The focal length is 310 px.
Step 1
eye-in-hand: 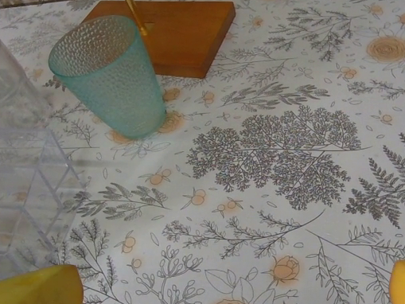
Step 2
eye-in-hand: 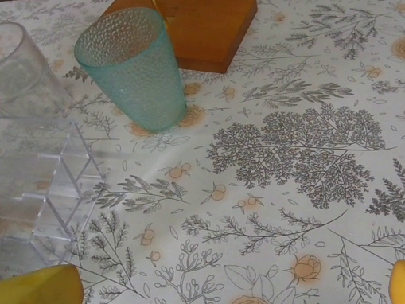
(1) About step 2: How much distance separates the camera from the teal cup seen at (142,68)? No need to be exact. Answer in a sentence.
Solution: Seen from the camera, the teal cup seen at (142,68) lies at a depth of 24 cm.
